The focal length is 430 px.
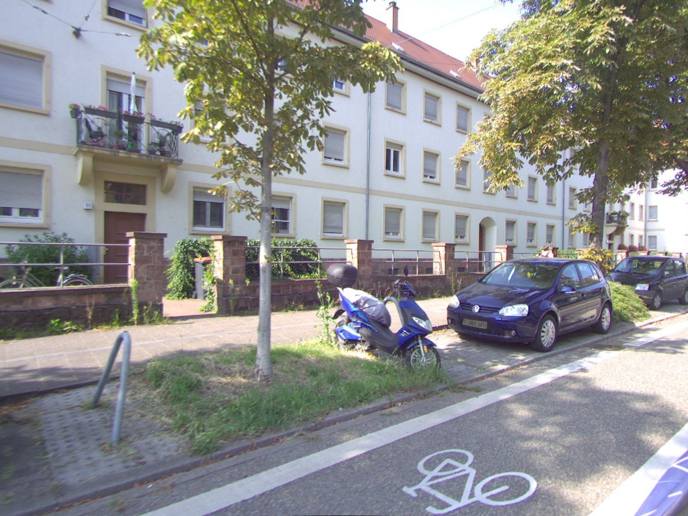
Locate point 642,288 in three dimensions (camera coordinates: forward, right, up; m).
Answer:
(12.42, 8.66, -0.86)

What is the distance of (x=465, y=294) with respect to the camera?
7.58 meters

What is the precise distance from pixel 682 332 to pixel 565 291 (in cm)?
323

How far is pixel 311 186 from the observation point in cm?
1727

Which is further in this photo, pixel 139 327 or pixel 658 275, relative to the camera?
pixel 658 275

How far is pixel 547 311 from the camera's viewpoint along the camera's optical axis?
6947mm

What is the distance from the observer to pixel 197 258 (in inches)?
437

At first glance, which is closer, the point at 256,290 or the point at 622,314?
the point at 256,290

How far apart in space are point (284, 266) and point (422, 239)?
12.7 m

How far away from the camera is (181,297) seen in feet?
37.1

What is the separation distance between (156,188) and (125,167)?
1028mm

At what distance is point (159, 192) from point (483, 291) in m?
10.6

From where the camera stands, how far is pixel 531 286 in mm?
7355

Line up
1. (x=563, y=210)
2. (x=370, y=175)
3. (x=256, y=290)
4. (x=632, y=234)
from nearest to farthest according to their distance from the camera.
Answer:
(x=256, y=290)
(x=370, y=175)
(x=563, y=210)
(x=632, y=234)

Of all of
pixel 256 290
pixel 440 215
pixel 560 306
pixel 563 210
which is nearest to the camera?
pixel 560 306

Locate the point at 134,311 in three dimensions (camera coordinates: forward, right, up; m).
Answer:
(7.45, -3.65, -0.89)

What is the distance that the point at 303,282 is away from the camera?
9.89m

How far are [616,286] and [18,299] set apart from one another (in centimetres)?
1236

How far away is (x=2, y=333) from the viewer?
6.36 meters

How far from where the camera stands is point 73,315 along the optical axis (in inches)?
273

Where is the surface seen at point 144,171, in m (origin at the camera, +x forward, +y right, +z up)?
(13.28, -6.22, 2.61)

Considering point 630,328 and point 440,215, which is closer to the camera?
point 630,328

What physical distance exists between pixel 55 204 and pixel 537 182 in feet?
91.1
